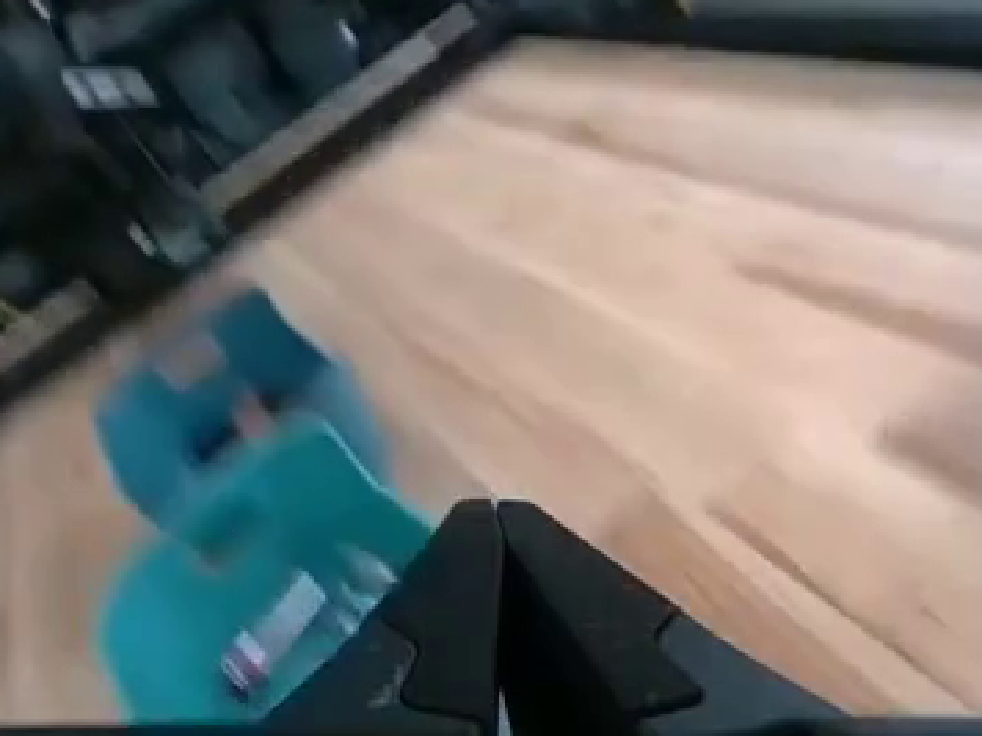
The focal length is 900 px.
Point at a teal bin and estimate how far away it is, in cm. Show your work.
Location: (288, 505)
Endpoints: (131, 704), (359, 468)
Apparent size = √((359 - 131)² + (704 - 468)²) = 328 px
True size ≈ 10.9 cm
Depth = focal length × true size / apparent size = 900 × 10.9 / 328 = 29.9 cm
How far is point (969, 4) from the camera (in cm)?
215.6
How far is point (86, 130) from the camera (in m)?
0.501
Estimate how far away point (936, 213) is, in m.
0.329
